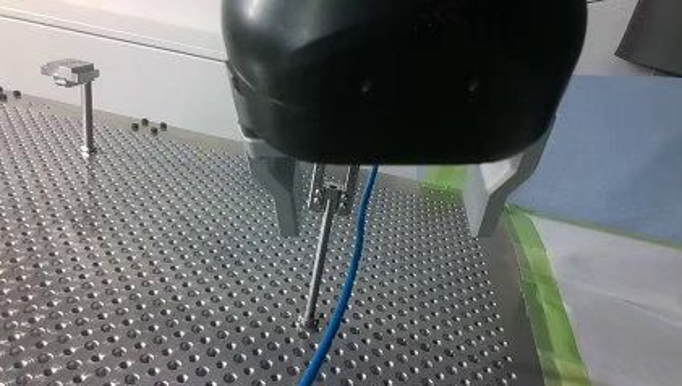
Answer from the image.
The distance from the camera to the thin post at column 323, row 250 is 15.0 inches.
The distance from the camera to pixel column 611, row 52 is 49.3 inches.
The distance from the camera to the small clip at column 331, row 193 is 14.3 inches.
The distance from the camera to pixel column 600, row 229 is 29.2 inches.
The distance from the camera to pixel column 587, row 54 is 49.6 inches.
